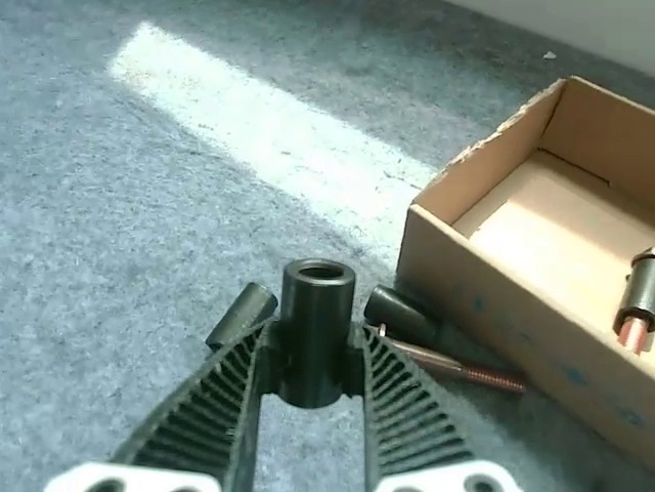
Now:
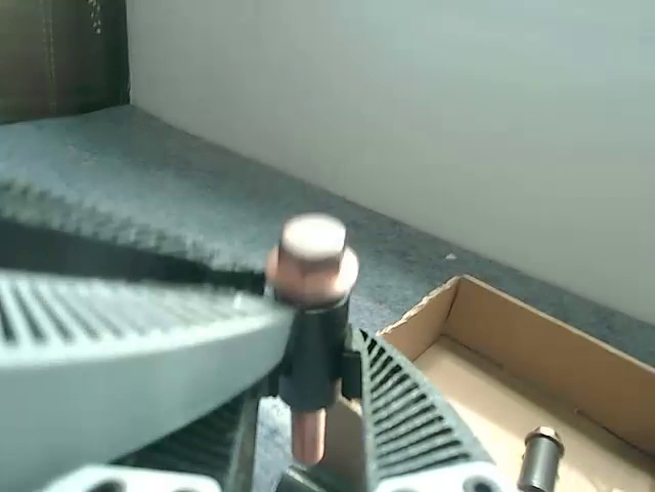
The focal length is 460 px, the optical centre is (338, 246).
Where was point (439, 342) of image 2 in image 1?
[534, 157]
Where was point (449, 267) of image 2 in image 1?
[549, 68]
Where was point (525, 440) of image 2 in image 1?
[632, 262]
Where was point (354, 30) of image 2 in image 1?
out of view
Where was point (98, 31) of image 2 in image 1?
out of view
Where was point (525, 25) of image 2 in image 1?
out of view
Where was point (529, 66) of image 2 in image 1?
out of view
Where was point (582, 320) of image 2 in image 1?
out of view
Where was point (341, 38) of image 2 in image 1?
out of view
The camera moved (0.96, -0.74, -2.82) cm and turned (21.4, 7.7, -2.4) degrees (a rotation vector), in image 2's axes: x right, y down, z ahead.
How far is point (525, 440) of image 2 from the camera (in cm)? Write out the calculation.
In image 1: (632, 262)
Lens distortion: small
Corrected for the turn = (632, 262) rotated by (-21.4, -7.7, 2.4) degrees = (568, 449)
Parallax in x = 568 - 525 = 43 px
Pixels from centre = 568 - 338 = 230 px
Depth = (focal length · move right - pixels from centre · move ahead) / parallax = (460 · 0.96 - 230 · (-2.82)) / 43 = (441.6 - (-648.6)) / 43 = 1090.2 / 43 = 25.4 cm
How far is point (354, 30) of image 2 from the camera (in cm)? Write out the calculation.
In image 1: out of view, so can't triangulate
Estimated depth ≈ 47.5 cm
